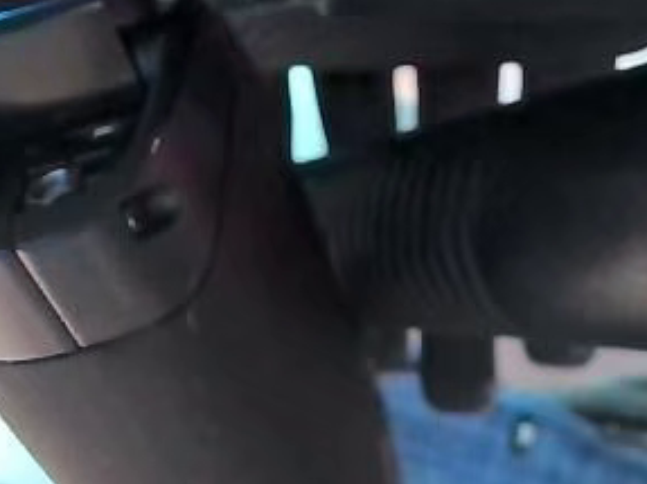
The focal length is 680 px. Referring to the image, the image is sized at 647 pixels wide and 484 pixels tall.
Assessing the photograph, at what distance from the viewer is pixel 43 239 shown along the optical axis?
0.054 meters

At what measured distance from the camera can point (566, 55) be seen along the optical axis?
0.083 m

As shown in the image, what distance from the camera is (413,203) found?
0.269 feet

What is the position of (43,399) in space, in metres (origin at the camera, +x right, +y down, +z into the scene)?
(-0.025, 0.014, 0.063)

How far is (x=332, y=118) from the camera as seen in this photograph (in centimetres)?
11.6

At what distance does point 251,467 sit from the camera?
6.9cm

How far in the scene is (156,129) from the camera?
0.184ft

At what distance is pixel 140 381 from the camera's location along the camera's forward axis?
61mm

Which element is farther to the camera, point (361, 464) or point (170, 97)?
point (361, 464)

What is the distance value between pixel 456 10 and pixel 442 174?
0.023 metres

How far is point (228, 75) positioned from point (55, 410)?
35mm

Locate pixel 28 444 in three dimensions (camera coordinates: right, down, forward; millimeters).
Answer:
(-30, 21, 70)

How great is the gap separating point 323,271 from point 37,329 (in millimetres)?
29

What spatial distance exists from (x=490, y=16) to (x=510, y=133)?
0.056ft

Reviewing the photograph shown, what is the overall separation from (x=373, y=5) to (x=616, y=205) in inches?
1.21

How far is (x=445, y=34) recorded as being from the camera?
0.250ft

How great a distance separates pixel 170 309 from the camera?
5.8cm

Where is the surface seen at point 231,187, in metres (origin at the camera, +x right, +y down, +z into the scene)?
(-0.008, -0.005, 0.061)

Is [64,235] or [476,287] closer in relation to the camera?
[64,235]
